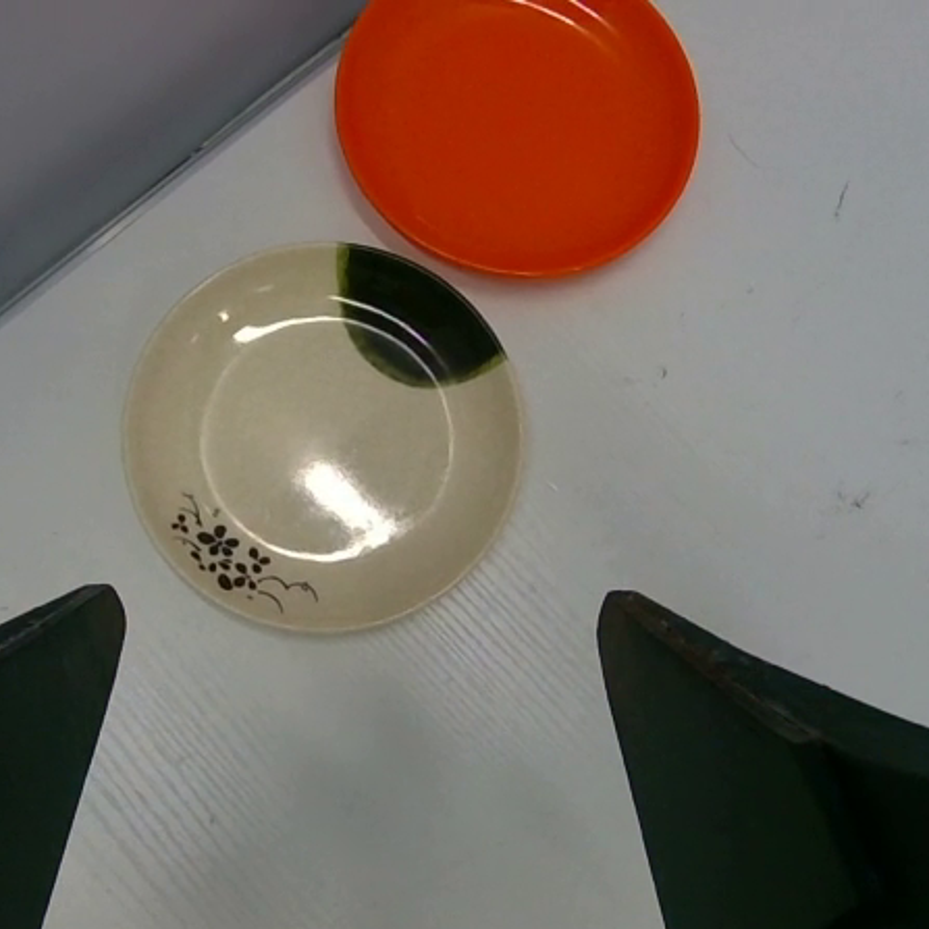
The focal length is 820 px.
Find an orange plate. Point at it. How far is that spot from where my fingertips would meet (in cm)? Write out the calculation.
Where the fingertips would meet: at (360, 604), depth ≈ 14.9 cm
Orange plate: at (520, 134), depth ≈ 34.1 cm
Forward = object depth − fingertip depth = 34.1 − 14.9 = 19.2 cm
Right of the fingertips ≈ 6.0 cm
Down from the fingertips ≈ -17.6 cm
Distance = √(forward² + right² + down²) = √(19.2² + 6.0² + (-17.6)²) = 26.7 cm
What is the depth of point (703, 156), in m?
0.350
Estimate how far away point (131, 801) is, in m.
0.295
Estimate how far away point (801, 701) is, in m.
0.091
